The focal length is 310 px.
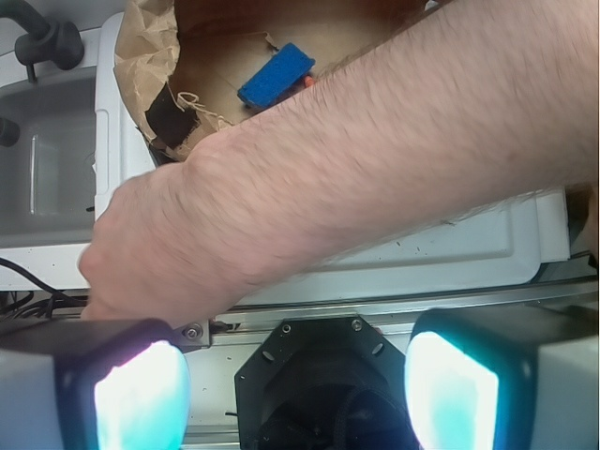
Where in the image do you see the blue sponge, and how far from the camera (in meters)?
(275, 73), 0.260 meters

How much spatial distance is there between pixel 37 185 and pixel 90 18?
181mm

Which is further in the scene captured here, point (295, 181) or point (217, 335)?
point (217, 335)

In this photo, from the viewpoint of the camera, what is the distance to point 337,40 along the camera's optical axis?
0.284m

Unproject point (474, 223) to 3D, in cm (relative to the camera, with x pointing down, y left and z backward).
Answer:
(-0.6, -17.7, -28.1)

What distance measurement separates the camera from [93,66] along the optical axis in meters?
0.296

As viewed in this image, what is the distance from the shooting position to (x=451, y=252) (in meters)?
0.280

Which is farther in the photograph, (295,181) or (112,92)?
(112,92)

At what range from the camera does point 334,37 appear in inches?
11.17

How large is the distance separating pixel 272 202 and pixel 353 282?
18.3cm

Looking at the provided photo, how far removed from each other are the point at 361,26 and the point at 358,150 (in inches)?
9.48

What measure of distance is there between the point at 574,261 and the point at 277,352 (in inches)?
11.81

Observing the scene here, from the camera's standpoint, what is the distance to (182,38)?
0.279 m

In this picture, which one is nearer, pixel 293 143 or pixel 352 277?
pixel 293 143

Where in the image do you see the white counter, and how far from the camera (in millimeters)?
[451,249], 280 millimeters

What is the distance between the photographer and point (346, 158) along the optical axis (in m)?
0.113

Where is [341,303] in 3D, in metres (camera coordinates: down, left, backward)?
(0.067, -0.051, -0.279)

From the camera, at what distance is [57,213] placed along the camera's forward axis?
0.963 feet

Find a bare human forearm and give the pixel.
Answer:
[376, 158]

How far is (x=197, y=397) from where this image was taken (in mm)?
275
